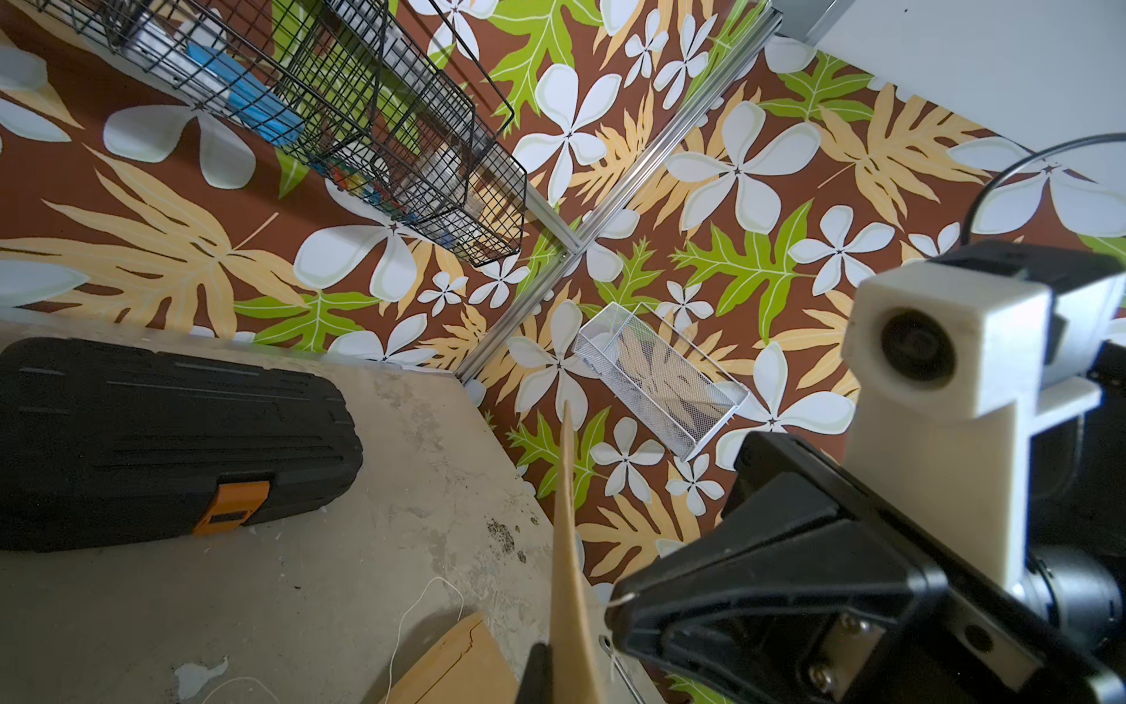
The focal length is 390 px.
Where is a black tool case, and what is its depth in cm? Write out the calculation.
Location: (152, 426)
Edges: (181, 355), (181, 535)
Apparent size = 535 - 355 = 180 px
True size ≈ 13.6 cm
Distance from the camera = focal length × true size / apparent size = 390 × 13.6 / 180 = 29.5 cm
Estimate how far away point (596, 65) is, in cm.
56.4
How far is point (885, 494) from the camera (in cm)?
14.0
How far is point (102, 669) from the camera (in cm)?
23.4
